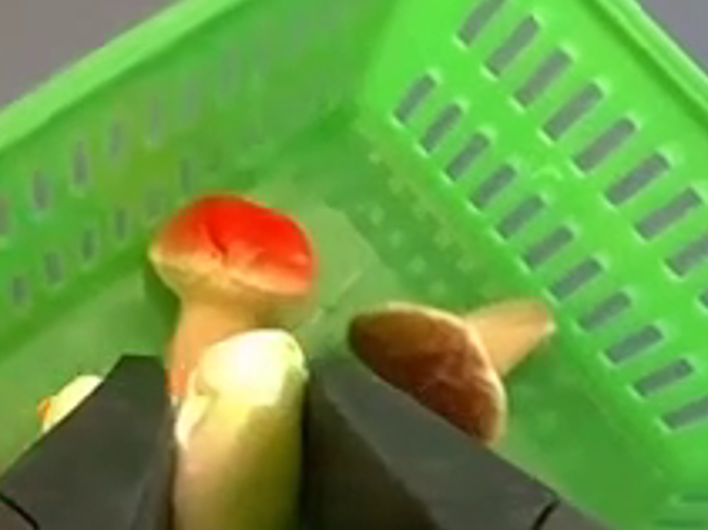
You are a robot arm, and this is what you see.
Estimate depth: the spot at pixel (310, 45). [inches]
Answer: ~7 inches.
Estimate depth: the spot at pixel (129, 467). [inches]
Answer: ~3 inches.
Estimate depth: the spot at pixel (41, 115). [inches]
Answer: ~5 inches.
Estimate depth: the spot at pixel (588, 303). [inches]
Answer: ~8 inches.
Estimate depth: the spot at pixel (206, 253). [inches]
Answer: ~7 inches.
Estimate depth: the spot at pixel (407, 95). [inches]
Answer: ~8 inches.
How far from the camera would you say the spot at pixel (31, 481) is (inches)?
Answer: ~3 inches.
